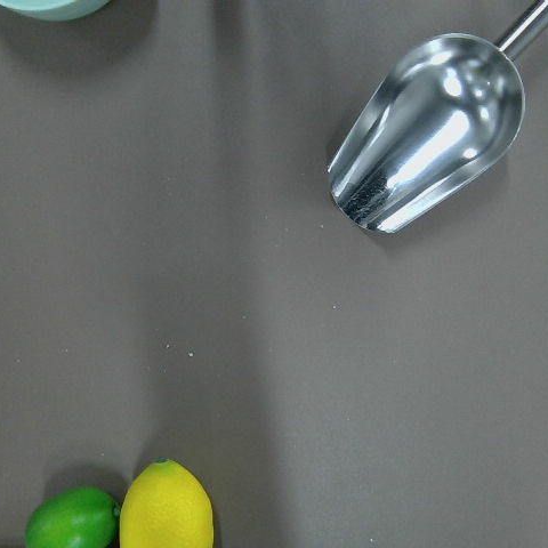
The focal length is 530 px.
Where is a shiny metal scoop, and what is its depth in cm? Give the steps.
Location: (442, 117)
Edge pixels: (403, 58), (506, 149)
Span in pixels = sqrt((506 - 403)^2 + (149 - 58)^2) = 137 px
Physical span: about 9.6 cm
Distance from the camera = focal length * physical span / span in pixels = 530 * 9.6 / 137 = 37.1 cm
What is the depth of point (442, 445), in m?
0.40
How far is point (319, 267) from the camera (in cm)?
40.6
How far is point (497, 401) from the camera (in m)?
0.40
